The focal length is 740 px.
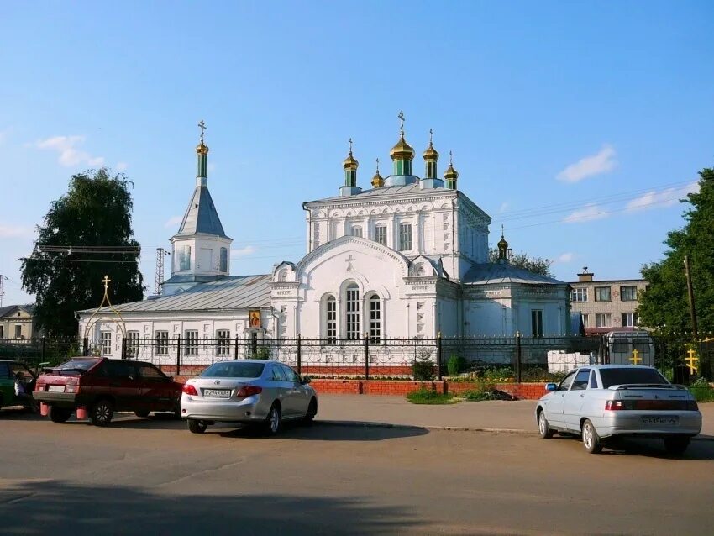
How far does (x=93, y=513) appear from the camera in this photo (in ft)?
23.3

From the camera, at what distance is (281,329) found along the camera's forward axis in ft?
123

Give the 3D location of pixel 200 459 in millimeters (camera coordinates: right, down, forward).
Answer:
(-2256, 2752, 10594)

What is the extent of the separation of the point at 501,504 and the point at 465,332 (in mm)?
31335

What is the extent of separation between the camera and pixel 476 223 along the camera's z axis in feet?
148

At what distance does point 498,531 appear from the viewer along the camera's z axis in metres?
6.50

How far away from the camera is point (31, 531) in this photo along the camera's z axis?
21.1ft

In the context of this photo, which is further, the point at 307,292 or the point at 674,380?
the point at 307,292

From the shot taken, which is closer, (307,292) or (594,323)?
(307,292)

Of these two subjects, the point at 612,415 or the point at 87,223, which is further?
the point at 87,223

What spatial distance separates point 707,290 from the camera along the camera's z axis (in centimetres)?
3631

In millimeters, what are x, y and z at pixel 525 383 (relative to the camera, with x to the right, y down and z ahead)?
(5072, 3478, 22156)

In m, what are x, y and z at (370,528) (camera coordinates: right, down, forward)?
(0.12, 2.33, 6.57)

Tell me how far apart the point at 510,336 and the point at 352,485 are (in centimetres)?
2978

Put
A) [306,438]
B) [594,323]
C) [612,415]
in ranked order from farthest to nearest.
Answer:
1. [594,323]
2. [306,438]
3. [612,415]

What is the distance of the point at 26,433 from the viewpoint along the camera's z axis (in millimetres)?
13672

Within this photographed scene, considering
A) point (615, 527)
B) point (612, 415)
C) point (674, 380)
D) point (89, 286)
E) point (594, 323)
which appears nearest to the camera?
point (615, 527)

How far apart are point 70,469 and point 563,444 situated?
7908 millimetres

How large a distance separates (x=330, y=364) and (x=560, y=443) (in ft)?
70.7

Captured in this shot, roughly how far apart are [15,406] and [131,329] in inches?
971

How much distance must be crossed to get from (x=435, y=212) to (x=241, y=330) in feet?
41.0

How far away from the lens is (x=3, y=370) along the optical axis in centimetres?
1730

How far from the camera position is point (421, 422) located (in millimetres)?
15992
